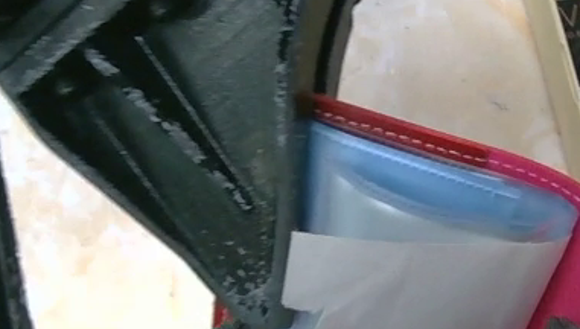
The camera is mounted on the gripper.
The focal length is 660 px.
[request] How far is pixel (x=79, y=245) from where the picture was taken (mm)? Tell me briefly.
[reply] It's 319mm away.
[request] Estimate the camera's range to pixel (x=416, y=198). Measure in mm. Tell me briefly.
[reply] Close to 143mm.
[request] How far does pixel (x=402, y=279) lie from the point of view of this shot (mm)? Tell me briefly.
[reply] Depth: 141mm.
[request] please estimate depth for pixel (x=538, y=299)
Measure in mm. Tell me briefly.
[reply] Pixel (x=538, y=299) sits about 146mm away.
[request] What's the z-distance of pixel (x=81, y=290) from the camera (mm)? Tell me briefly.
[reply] Approximately 313mm.
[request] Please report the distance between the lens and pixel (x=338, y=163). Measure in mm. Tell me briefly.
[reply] 147mm, roughly.
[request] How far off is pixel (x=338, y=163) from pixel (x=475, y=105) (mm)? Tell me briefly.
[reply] Looks like 170mm.
